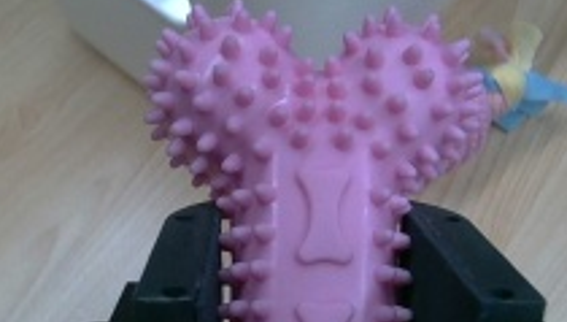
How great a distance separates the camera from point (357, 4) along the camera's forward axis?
222mm

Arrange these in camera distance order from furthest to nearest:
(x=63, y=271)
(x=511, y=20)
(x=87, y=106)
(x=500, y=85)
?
(x=511, y=20) > (x=87, y=106) > (x=500, y=85) > (x=63, y=271)

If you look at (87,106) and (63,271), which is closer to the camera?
(63,271)

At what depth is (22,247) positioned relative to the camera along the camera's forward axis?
271 millimetres

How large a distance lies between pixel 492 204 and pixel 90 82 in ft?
0.74

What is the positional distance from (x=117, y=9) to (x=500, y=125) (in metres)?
0.21

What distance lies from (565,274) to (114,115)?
0.801 ft

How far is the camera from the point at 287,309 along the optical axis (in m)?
0.07

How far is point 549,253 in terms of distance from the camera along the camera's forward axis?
0.973 feet

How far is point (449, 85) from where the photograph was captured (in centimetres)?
8.7

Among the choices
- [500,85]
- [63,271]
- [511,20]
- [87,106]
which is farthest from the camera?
[511,20]

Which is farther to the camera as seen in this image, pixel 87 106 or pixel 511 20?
pixel 511 20

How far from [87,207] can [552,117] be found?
25.8 centimetres

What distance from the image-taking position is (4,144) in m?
0.30

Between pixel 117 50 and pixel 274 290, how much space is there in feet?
0.80

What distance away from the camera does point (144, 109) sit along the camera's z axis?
1.041 feet

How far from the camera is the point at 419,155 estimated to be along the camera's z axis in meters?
0.09

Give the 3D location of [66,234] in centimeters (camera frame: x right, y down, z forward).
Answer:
(-10.5, 3.5, 27.6)

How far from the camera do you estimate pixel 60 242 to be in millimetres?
274

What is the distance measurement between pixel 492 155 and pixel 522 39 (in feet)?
0.20

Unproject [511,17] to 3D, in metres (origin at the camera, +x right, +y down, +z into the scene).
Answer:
(0.140, -0.087, 0.378)

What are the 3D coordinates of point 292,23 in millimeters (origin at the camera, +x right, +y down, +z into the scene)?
(3, -46, 205)
